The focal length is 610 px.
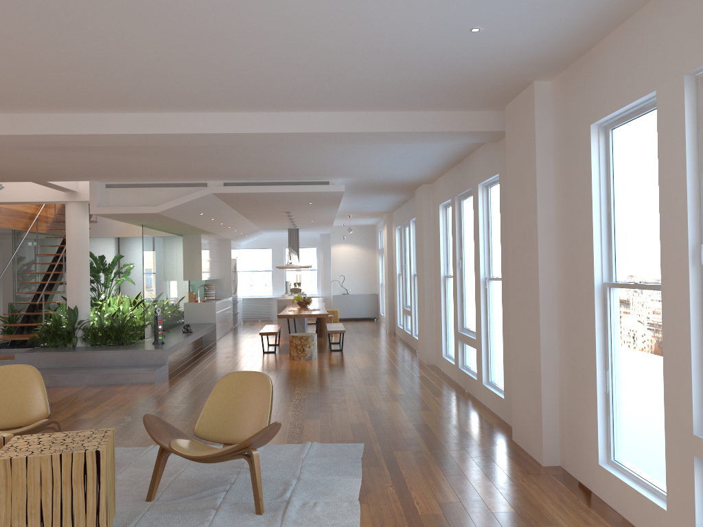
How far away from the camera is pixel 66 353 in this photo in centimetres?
858

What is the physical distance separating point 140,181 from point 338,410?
14.0ft

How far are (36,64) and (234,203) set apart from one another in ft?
18.6

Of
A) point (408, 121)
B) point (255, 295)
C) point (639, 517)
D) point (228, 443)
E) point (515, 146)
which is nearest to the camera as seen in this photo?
point (639, 517)

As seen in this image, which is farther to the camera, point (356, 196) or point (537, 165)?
point (356, 196)

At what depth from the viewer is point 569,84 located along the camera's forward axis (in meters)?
4.12

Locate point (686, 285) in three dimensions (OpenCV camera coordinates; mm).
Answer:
(1574, 105, 2864)

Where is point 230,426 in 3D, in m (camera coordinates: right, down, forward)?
(-0.83, 1.12, 4.19)

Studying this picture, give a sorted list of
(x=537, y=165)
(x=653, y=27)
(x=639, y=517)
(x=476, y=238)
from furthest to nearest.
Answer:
(x=476, y=238) → (x=537, y=165) → (x=639, y=517) → (x=653, y=27)

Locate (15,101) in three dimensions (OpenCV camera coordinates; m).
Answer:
(-2.59, -1.24, 4.68)

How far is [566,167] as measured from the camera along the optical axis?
419cm

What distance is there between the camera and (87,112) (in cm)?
504

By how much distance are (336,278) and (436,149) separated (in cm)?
1146

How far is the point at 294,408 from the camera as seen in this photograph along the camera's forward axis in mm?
6410

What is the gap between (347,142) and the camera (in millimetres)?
5605

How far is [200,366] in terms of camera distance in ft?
30.8

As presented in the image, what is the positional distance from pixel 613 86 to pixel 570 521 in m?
2.51

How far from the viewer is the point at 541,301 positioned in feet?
14.5

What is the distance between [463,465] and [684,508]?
1760 mm

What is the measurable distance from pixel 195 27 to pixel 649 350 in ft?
10.0

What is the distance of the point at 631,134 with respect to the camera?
3549 mm

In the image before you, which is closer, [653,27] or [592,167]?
[653,27]

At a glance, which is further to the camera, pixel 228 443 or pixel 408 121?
pixel 408 121
